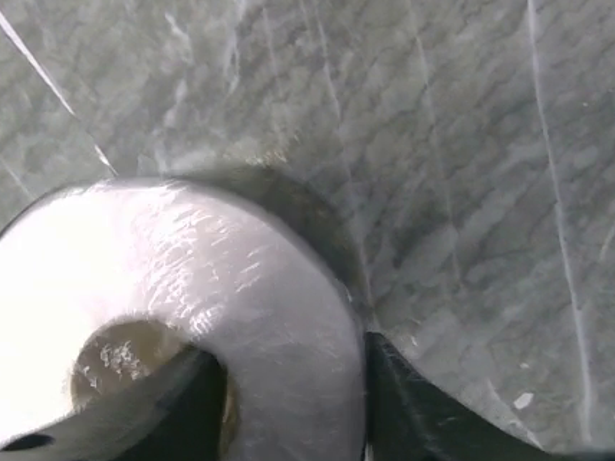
* **point [464, 88] / point [214, 247] distance (centimeters):** 13.0
* **point [107, 391] / point [614, 145] distance (centimeters):** 19.0
* **point [509, 109] / point [75, 224] distance (centimeters):** 15.7
